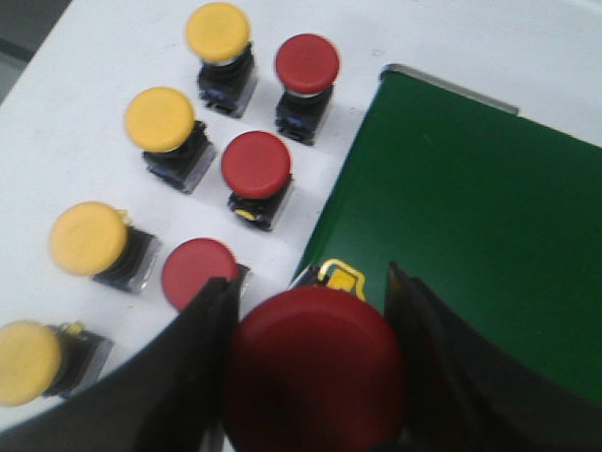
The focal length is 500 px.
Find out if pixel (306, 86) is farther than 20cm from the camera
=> yes
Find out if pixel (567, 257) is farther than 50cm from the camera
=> no
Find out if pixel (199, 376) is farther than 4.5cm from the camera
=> yes
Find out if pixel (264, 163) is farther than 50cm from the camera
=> no
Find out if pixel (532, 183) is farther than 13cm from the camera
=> yes
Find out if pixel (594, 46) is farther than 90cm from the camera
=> no
